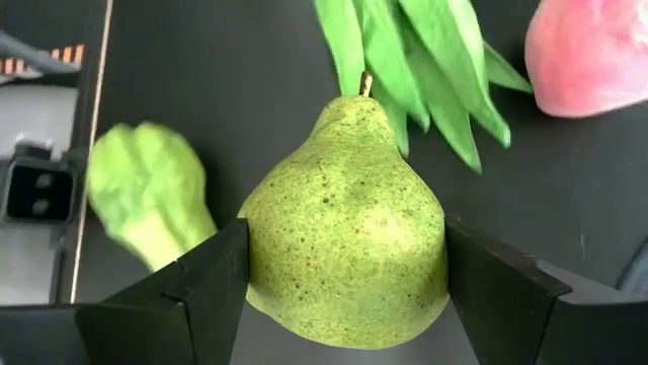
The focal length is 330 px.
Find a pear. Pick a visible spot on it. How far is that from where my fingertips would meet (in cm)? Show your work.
Where the fingertips would meet: pixel (353, 236), depth ≈ 10.9 cm
Pear: pixel (342, 212), depth ≈ 8.7 cm
Ahead = object depth − fingertip depth = 8.7 − 10.9 = -2.2 cm
Right of the fingertips ≈ -0.5 cm
Down from the fingertips ≈ -1.0 cm
Distance = √(ahead² + right² + down²) = √((-2.2)² + (-0.5)² + (-1.0)²) = 2.5 cm
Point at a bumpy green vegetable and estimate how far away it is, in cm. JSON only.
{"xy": [145, 167], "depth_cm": 18.6}
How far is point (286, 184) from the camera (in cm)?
9.6
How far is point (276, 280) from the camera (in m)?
0.088
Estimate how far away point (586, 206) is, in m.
0.180
